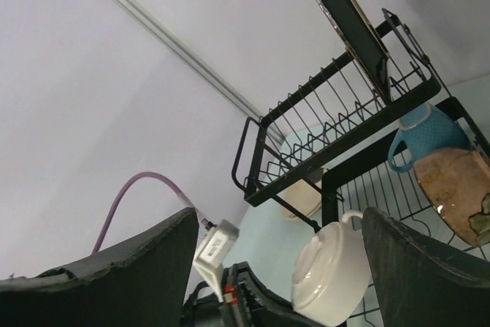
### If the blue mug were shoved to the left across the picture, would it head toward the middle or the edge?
the middle

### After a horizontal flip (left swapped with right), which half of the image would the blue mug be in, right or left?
left

